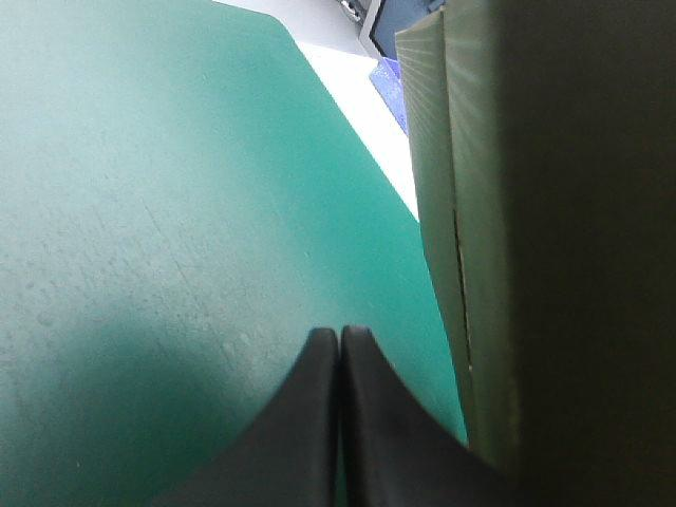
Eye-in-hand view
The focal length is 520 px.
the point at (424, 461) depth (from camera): 6.7 centimeters.
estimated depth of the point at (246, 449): 7.1 centimeters.
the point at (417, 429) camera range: 7.6 centimeters.
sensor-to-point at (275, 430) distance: 7.6 centimeters.
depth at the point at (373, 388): 8.8 centimeters.
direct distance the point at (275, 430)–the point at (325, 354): 2.6 centimeters.
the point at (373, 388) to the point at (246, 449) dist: 2.5 centimeters.
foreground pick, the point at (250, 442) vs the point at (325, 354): The point at (250, 442).
